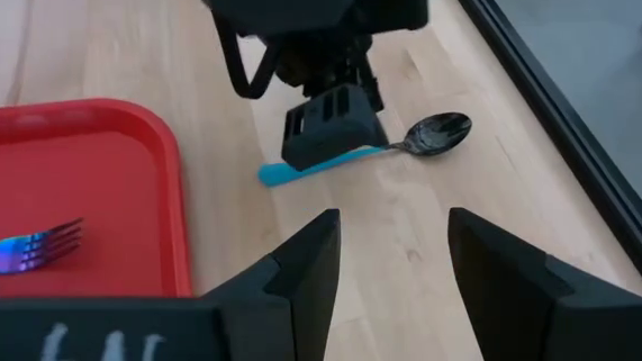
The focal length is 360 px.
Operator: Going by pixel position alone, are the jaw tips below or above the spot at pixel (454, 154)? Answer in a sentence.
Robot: In the photo, the jaw tips are below the spot at pixel (454, 154).
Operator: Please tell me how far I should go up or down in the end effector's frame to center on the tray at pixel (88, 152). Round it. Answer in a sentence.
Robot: Shift 4 cm down.
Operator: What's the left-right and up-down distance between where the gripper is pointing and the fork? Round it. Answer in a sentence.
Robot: You'd go 23 cm left and 8 cm down.
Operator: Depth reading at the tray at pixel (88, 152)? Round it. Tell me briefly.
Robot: Maybe 29 cm.
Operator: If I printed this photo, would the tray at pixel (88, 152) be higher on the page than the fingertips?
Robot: Yes.
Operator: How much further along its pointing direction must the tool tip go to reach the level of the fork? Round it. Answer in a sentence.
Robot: That'd be 10 cm.
